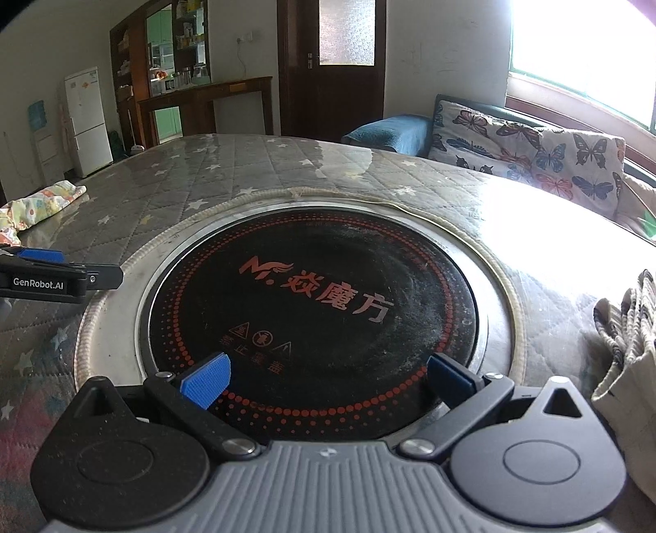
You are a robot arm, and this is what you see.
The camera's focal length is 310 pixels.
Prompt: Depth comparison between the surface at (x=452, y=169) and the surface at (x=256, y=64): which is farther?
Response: The surface at (x=256, y=64).

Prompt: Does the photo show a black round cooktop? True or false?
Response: True.

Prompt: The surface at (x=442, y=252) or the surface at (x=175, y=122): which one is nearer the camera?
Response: The surface at (x=442, y=252).

